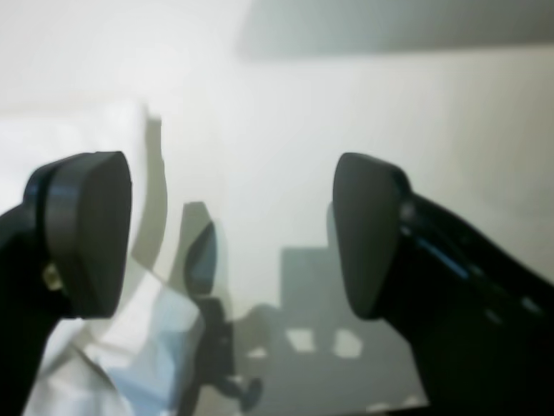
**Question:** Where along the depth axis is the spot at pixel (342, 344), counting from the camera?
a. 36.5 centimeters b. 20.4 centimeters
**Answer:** b

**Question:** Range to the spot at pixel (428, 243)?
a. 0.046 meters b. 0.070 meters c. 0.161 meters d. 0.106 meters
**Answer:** b

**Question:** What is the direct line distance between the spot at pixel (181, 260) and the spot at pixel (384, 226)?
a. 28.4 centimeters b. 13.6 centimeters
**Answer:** b

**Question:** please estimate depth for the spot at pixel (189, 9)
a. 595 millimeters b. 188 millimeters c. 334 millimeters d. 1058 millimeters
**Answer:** b

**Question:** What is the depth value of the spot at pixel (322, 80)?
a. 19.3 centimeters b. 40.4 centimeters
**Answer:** a

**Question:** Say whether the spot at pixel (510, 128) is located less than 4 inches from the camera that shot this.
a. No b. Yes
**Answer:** a

